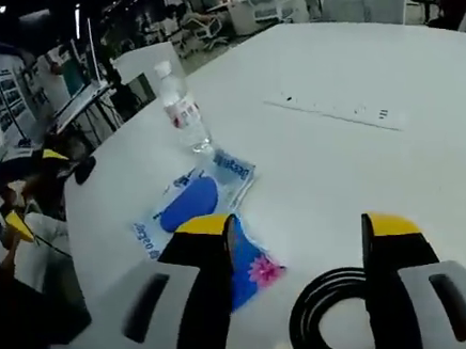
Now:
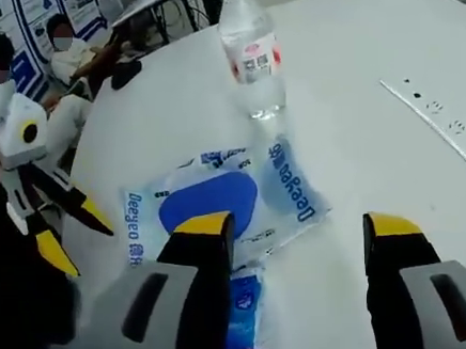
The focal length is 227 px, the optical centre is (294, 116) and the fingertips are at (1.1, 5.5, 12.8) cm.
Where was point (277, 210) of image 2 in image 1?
[229, 182]
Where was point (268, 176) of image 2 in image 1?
[218, 170]
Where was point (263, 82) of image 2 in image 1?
[194, 124]
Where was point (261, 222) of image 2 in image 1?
[224, 193]
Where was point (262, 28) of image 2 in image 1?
[182, 91]
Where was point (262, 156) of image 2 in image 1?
[210, 164]
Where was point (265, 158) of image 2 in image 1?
[212, 164]
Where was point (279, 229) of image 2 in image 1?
[234, 189]
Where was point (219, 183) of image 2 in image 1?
[191, 189]
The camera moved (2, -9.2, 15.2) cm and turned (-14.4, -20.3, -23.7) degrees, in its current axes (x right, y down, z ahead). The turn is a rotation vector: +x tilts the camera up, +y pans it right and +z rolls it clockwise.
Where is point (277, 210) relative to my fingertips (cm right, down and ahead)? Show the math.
Match in image 1: (229, 182)
Lens distortion: small
With the camera's turn undone = (229, 182) rotated by (14.4, 20.3, 23.7) degrees = (302, 109)
Shift in y = 109 - 210 = -101 px
Pixels from centre = 109 - 116 = -7 px
Depth = (focal length * move down - pixels from centre * move ahead) / shift = (227 * (-9.2) - (-7) * 15.2) / (-101) = (-2088.4 - (-106.4)) / (-101) = -1982 / (-101) = 19.6 cm
Right of the camera ~ -1.6 cm
Down from the camera ~ 8.8 cm
From the fingertips = (right, down, depth) - fingertips = (-1.6, 8.8, 19.6) - (1.1, 5.5, 12.8) = (-2.7, 3.3, 6.8) cm
Would closing now pinch that exact spot? no
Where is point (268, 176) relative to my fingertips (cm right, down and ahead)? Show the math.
Match in image 1: (218, 170)
Lens distortion: small
With the camera's turn undone = (218, 170) rotated by (14.4, 20.3, 23.7) degrees = (297, 95)
Shift in y = 95 - 176 = -81 px
Pixels from centre = 95 - 116 = -21 px
Depth = (focal length * move down - pixels from centre * move ahead) / shift = (227 * (-9.2) - (-21) * 15.2) / (-81) = (-2088.4 - (-319.2)) / (-81) = -1769.2 / (-81) = 21.8 cm
Right of the camera ~ -2.6 cm
Down from the camera ~ 6.0 cm
From the fingertips = (right, down, depth) - fingertips = (-2.6, 6.0, 21.8) - (1.1, 5.5, 12.8) = (-3.7, 0.5, 9.0) cm
Would closing now pinch that exact spot? no
